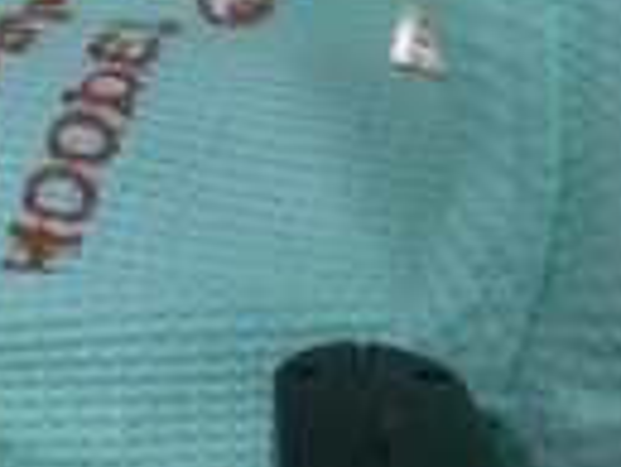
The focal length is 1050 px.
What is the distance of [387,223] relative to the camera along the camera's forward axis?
0.373 feet

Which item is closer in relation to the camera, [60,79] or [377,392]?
[377,392]

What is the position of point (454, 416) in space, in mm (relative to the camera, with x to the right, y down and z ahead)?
(12, 15, 87)

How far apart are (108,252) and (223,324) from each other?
1.7 centimetres

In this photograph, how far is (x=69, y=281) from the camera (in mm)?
112

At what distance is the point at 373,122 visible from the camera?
12.3 cm

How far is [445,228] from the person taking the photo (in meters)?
0.105

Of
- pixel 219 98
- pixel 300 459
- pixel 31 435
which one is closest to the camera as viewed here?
pixel 300 459

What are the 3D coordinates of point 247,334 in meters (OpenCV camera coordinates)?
(-0.007, 0.011, 0.108)

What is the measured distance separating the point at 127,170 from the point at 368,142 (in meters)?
0.028

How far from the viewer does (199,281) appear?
11.2cm

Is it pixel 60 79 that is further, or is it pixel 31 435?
pixel 60 79

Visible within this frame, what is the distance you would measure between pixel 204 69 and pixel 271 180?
22mm

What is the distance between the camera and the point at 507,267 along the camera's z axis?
0.321 ft

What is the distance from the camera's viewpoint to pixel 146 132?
12.7 cm

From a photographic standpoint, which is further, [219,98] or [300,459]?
[219,98]

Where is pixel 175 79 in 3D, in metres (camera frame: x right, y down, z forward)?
(-0.017, -0.019, 0.133)

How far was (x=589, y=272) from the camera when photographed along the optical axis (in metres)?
0.094

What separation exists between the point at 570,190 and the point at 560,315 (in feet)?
0.037

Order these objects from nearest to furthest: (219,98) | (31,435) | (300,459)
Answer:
(300,459) < (31,435) < (219,98)

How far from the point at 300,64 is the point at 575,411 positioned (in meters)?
0.059

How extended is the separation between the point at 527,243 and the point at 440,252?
0.010m

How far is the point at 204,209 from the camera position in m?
0.120
